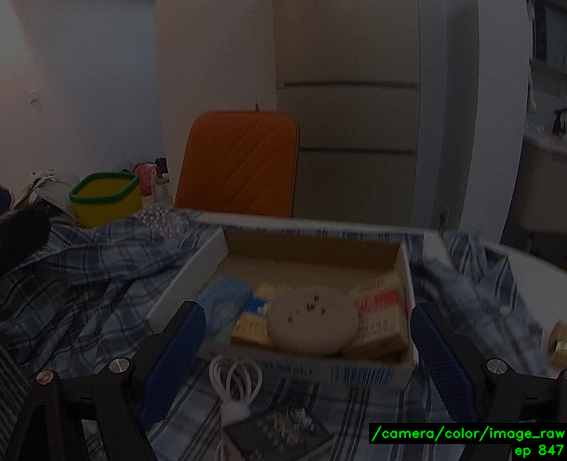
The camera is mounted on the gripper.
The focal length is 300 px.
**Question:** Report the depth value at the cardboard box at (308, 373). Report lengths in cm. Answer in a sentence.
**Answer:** That's 22 cm.

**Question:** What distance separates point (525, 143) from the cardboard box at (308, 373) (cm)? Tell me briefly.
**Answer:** About 138 cm apart.

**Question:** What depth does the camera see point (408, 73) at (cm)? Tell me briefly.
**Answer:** Somewhere near 85 cm.

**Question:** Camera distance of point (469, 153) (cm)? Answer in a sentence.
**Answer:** The depth is 100 cm.

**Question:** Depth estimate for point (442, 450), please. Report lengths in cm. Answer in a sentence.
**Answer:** It's about 15 cm away.

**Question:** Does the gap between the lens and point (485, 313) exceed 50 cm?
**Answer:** Nope

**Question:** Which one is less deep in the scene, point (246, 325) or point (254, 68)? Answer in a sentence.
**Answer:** I'd say point (246, 325).

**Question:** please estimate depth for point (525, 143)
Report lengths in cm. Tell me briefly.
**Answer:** Somewhere near 95 cm.

